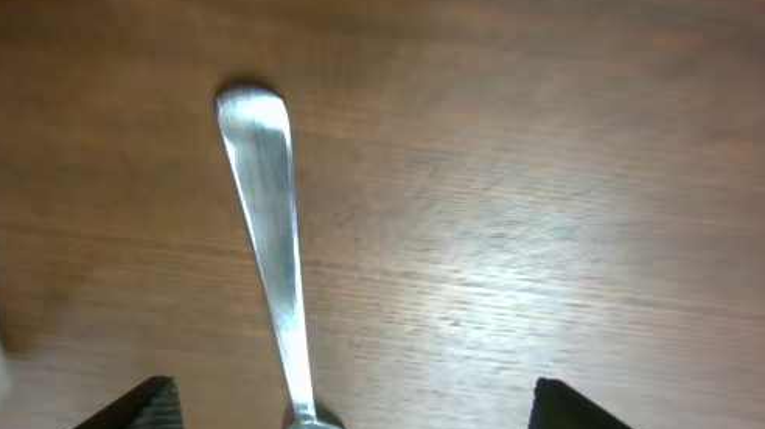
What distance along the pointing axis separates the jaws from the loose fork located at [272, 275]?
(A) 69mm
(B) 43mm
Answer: (A) 69mm
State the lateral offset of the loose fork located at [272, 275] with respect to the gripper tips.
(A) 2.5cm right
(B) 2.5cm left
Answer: (B) 2.5cm left
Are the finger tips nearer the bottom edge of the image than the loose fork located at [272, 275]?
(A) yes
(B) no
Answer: (A) yes
